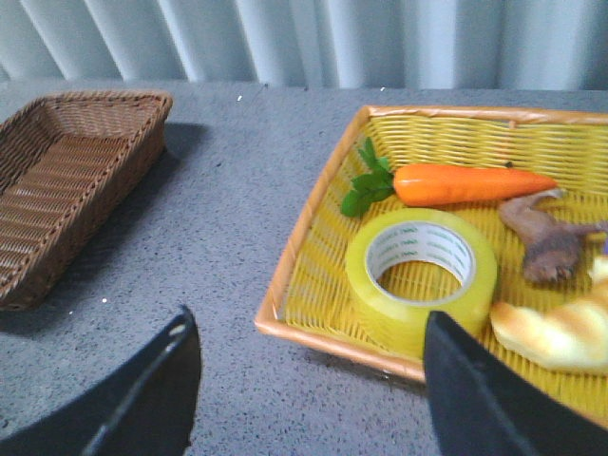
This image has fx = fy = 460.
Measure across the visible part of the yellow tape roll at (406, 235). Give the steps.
Physical size: about 11.0 cm
Edge pixels: (353, 304), (492, 252)
Size in the image = sqrt((492 - 353)^2 + (304 - 252)^2) = 148 px
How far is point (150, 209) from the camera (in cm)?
54.7
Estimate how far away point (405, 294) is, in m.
0.396
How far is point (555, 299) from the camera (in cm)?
36.6
